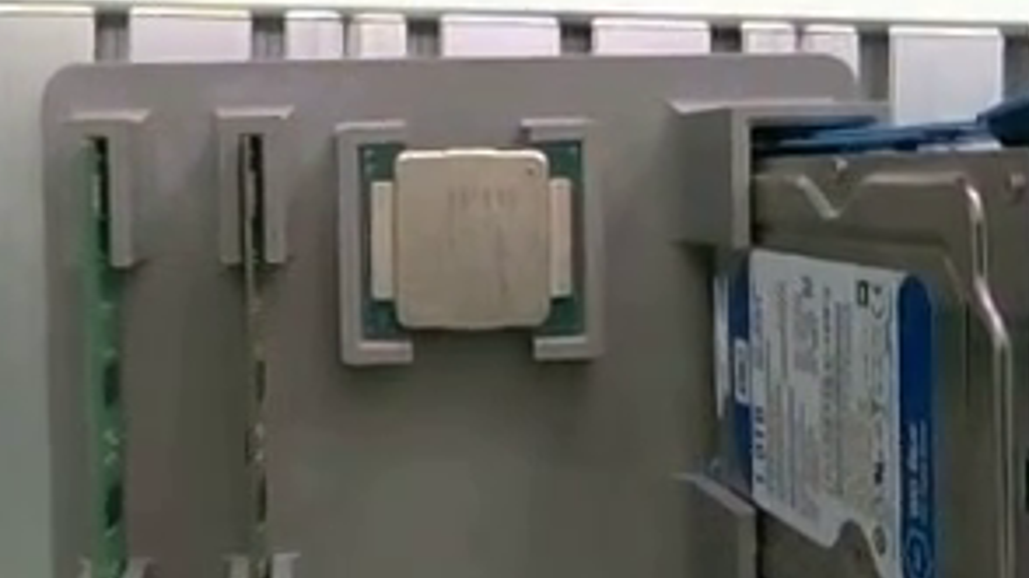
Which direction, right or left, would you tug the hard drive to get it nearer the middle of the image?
left
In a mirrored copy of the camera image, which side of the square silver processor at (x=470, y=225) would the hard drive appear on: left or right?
left
